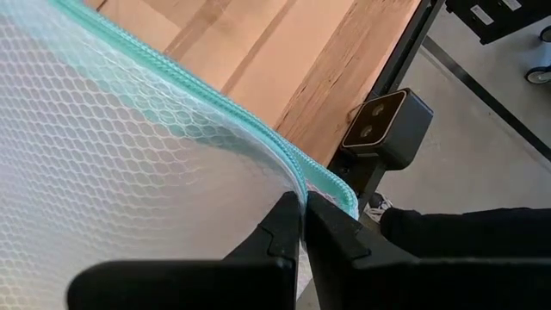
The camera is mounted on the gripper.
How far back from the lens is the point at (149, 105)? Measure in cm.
About 11.8 centimeters.
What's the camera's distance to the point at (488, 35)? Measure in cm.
About 50.4 centimeters.
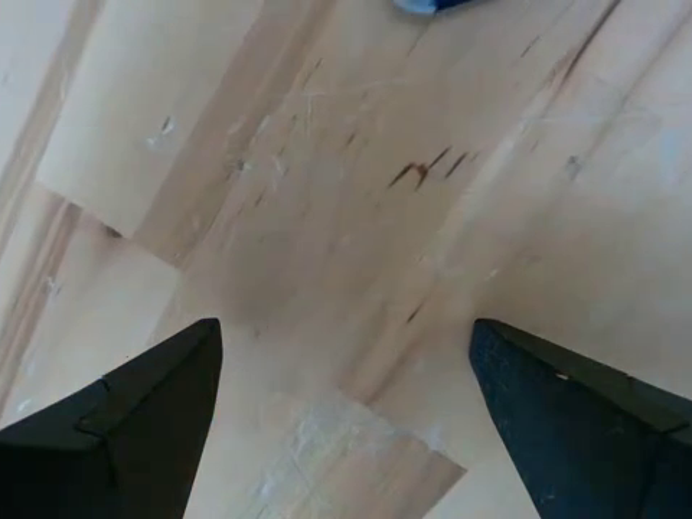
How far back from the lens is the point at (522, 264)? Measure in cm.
About 11.2 centimeters.
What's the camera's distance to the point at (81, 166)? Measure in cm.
About 11.2 centimeters.
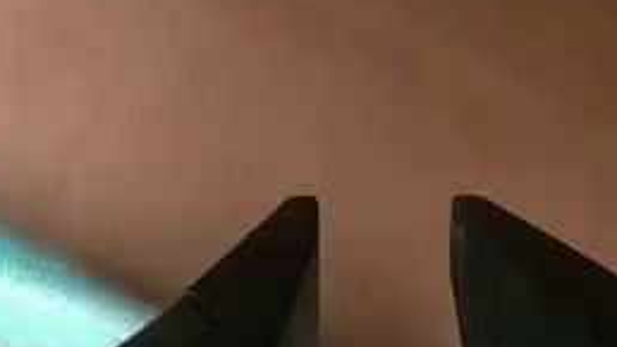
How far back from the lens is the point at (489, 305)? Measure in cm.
About 9.0 centimeters.
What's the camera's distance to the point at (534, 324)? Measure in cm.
About 7.7 centimeters.
